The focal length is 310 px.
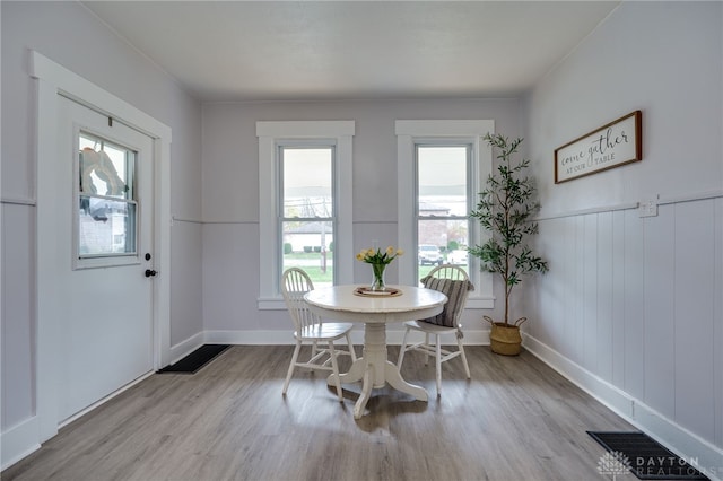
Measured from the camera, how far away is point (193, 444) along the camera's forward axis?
1.78 m

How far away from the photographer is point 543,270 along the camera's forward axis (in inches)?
119

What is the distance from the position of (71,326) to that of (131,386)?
0.76 meters

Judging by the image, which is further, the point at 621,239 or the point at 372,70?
the point at 372,70

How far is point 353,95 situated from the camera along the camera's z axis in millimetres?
3344

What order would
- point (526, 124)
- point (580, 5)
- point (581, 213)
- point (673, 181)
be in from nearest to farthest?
point (673, 181) < point (580, 5) < point (581, 213) < point (526, 124)

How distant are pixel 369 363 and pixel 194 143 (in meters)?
2.91

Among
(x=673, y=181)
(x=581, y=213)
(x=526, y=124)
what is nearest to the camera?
(x=673, y=181)

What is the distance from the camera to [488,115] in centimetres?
347

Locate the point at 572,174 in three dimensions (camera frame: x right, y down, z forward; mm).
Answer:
(1762, -553, 2617)

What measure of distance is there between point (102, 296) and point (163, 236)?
72 cm

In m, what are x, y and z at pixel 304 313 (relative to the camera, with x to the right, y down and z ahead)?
(-0.47, 0.60, 2.59)

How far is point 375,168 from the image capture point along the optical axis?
3488 mm

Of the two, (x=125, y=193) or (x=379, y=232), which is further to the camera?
(x=379, y=232)

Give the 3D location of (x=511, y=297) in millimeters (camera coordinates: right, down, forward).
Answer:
(1661, 633, 3473)

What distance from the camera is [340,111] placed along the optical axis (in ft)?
11.4

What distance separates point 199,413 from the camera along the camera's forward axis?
210cm

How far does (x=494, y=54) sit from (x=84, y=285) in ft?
11.7

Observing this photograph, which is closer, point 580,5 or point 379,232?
point 580,5

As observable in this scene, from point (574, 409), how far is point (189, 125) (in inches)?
165

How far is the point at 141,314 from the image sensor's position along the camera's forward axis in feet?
8.70

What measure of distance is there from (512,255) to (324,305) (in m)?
2.11

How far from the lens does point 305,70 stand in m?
2.84
